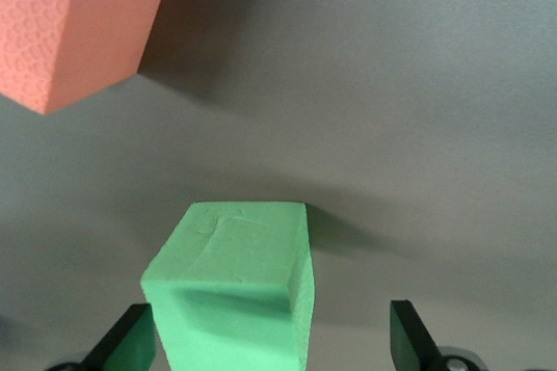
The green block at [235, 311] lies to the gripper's left.
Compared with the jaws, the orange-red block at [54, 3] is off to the left.
